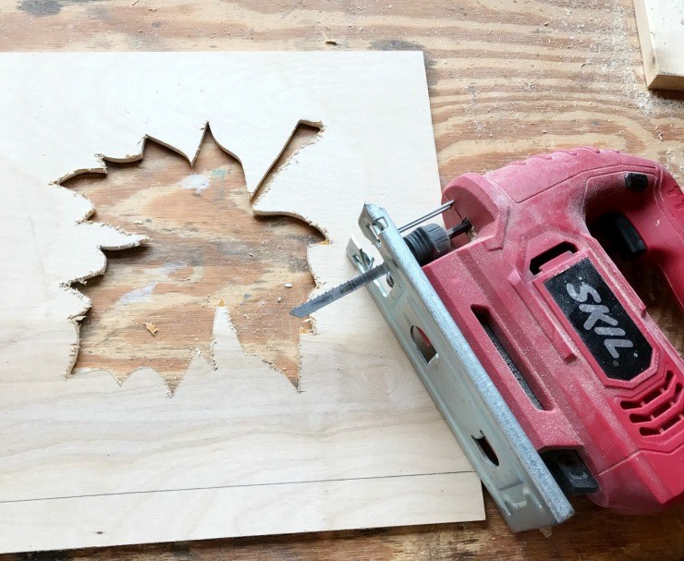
depth of the maple leaf cutout Answer: approximately 0.42 meters
Camera distance of the red power tool located at (543, 328)? Answer: approximately 0.37 meters
Let me check the distance from the red power tool located at (543, 328) to the maple leaf cutout located at (191, 265). Answer: approximately 0.17 meters
Can you tell me which is farther away, pixel (330, 11) or the metal base plate? Answer: pixel (330, 11)
Compute the depth of pixel (240, 308) in camera coordinates. Answer: approximately 0.41 meters
What distance separates the black label on tool located at (601, 321) from the camera? Answer: approximately 0.37 meters
